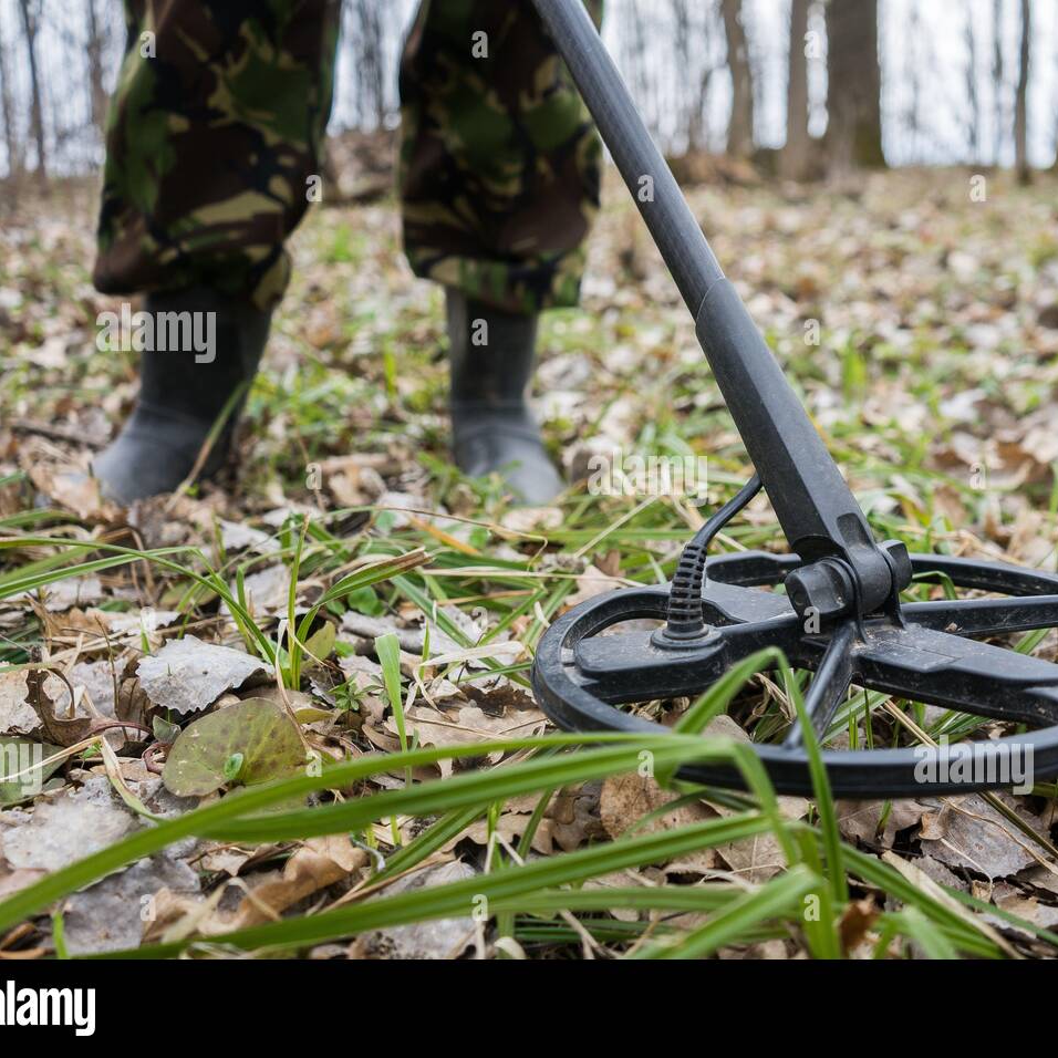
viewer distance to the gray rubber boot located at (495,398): 1.38 m
